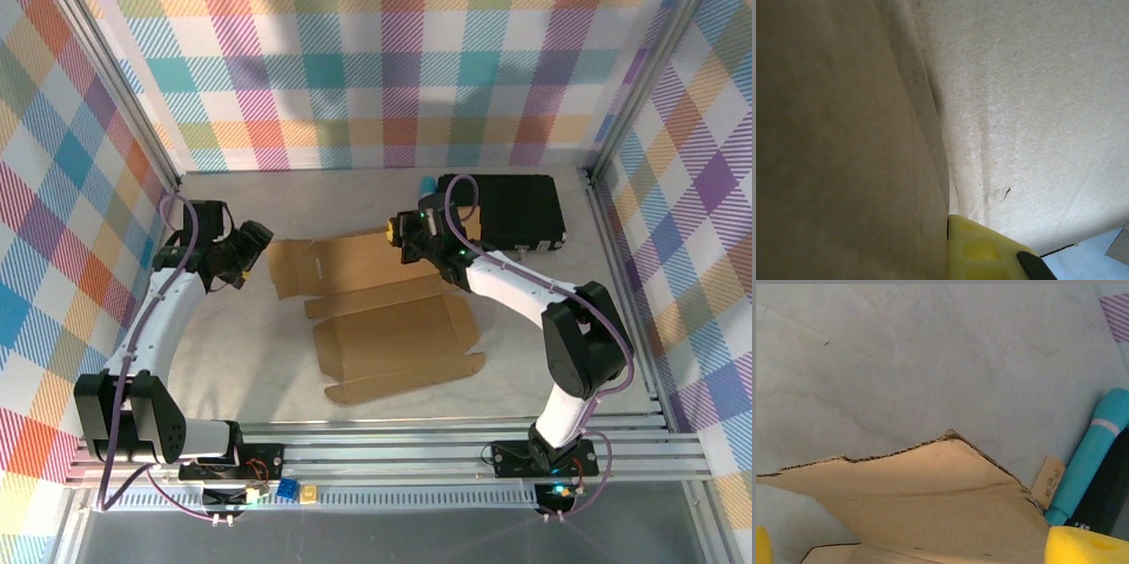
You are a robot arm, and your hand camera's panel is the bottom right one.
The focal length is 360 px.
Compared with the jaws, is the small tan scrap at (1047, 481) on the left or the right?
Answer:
right
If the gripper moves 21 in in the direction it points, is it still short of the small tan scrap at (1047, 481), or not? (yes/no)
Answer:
no
